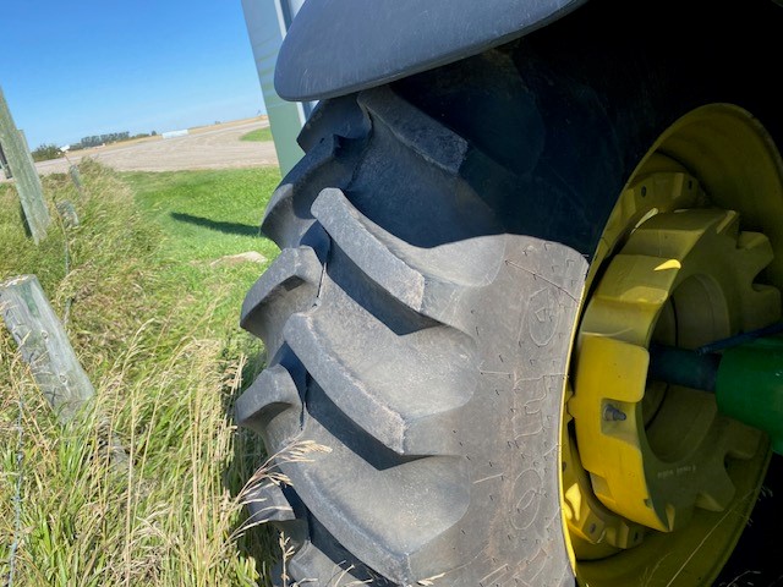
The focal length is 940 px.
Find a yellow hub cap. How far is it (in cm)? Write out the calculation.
Pixel: (614, 363)
Edges: (636, 520), (695, 209)
Apparent span = sqrt((695 - 636)**2 + (520 - 209)**2) = 317 px
Physical span ~ 58.0 cm
Depth = focal length * physical span / apparent span = 940 * 58.0 / 317 = 172.0 cm
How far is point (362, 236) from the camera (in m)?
1.632
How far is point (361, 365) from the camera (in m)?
1.636
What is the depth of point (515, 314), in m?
1.627
